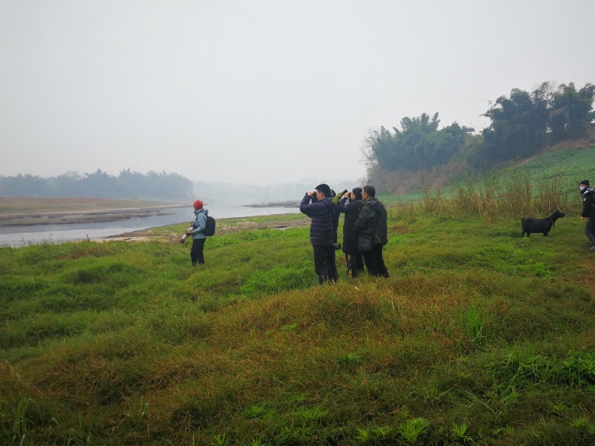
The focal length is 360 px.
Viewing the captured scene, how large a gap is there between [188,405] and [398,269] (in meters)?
5.95

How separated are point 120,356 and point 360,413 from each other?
3164mm

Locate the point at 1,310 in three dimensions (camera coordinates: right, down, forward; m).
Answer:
(-5.57, 1.64, 7.01)

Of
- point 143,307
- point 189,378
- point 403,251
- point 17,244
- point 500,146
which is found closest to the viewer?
point 189,378

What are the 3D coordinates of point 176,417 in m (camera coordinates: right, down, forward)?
(-1.12, 1.80, 3.39)

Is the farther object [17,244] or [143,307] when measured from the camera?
[17,244]

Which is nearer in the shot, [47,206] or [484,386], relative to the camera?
[484,386]

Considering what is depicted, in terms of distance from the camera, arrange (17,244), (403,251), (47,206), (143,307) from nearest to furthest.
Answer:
(143,307) → (403,251) → (17,244) → (47,206)

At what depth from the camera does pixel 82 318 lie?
263 inches

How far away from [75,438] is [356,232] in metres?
5.41

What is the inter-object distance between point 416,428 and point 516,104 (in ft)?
162

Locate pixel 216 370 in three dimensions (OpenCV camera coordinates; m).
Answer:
(-0.91, 1.67, 4.13)

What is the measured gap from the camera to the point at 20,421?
3259 millimetres

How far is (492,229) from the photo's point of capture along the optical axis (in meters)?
12.4

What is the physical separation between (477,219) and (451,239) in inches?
156

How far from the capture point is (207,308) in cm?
693

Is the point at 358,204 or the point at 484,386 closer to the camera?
the point at 484,386

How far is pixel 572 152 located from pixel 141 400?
45.4 metres

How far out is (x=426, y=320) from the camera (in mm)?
4708

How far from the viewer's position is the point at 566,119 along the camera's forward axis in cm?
4027

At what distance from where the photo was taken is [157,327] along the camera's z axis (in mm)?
5695

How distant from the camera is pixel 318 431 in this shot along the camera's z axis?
3.01m

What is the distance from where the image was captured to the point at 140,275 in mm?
9505
